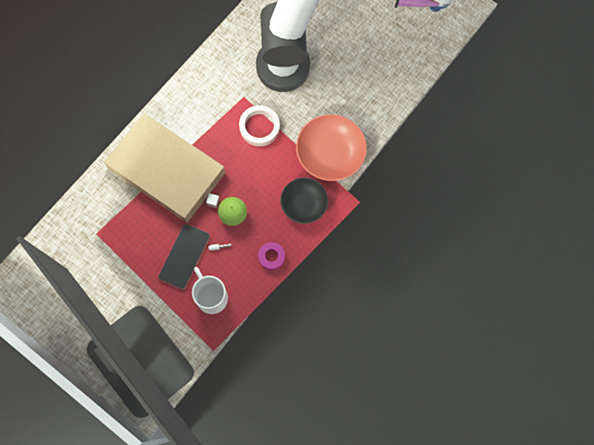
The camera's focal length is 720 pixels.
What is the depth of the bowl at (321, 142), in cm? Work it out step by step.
Actual size ≈ 17.3 cm
Opposite edges: (300, 132), (361, 162)
Size in the image = sqrt((361 - 300)^2 + (162 - 132)^2) = 68 px
Depth = focal length * actual size / size in the image = 720 * 17.3 / 68 = 183.2 cm
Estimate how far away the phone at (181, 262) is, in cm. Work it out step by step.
Actual size ≈ 15.4 cm
Opposite edges: (170, 285), (198, 228)
Size in the image = sqrt((198 - 170)^2 + (285 - 228)^2) = 64 px
Depth = focal length * actual size / size in the image = 720 * 15.4 / 64 = 173.2 cm
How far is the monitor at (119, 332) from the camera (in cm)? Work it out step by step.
Actual size ≈ 16.8 cm
Opposite edges: (89, 355), (149, 311)
Size in the image = sqrt((149 - 89)^2 + (355 - 311)^2) = 74 px
Depth = focal length * actual size / size in the image = 720 * 16.8 / 74 = 163.5 cm
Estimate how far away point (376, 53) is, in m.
1.900
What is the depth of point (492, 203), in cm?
248.1
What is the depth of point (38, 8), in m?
2.625
